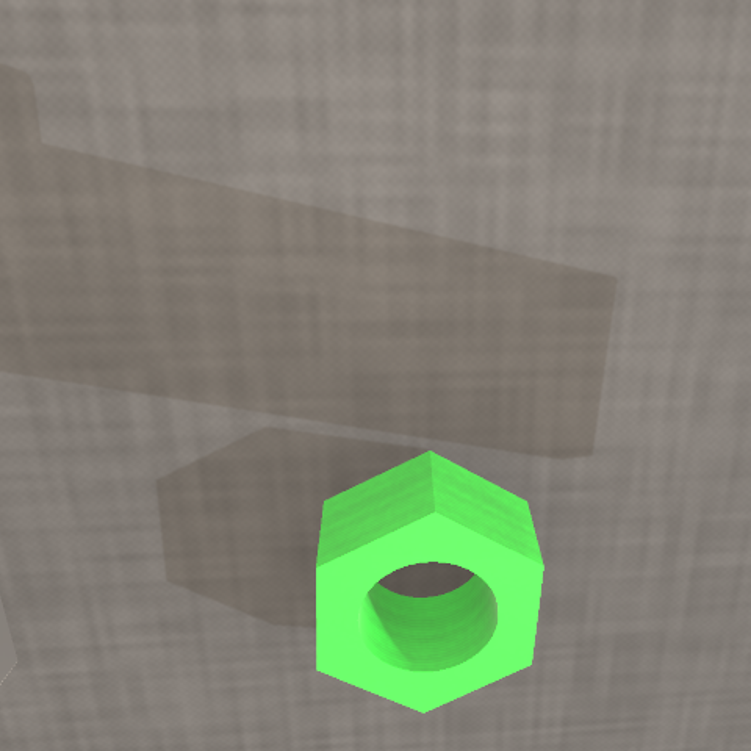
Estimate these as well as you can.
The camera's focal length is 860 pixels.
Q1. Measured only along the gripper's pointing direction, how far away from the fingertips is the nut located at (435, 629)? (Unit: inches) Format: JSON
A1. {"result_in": 0.7}

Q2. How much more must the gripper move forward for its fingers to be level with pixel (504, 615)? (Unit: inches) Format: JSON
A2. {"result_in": 0.4}

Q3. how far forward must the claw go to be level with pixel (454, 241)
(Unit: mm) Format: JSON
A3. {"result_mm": 21}

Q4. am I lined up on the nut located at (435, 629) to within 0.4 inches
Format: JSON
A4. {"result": false}

